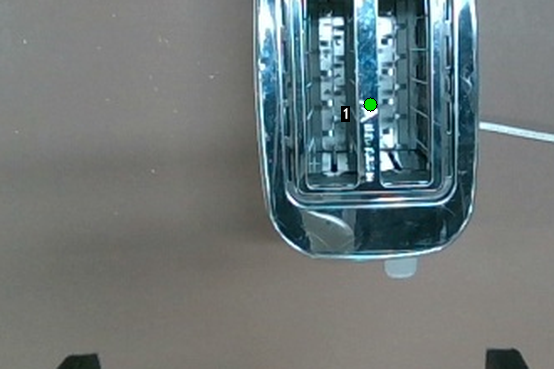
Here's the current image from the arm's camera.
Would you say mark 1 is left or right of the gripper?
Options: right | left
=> right
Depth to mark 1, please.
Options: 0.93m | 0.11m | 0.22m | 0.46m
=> 0.46m
